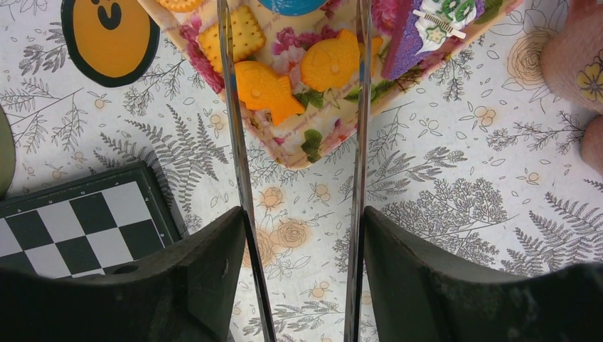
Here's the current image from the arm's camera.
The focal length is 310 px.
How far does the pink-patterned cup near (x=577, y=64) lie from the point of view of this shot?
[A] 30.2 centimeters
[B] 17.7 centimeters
[B]
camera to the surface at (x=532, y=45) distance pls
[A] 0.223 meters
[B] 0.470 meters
[A]
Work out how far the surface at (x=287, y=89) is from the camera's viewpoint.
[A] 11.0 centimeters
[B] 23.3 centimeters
[B]
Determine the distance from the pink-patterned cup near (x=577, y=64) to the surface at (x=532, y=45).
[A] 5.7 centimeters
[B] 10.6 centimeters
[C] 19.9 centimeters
[A]
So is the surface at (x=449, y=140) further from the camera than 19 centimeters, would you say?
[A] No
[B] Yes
[B]
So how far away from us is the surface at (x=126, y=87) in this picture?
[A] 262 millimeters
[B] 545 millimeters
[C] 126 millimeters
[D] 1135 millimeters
[A]
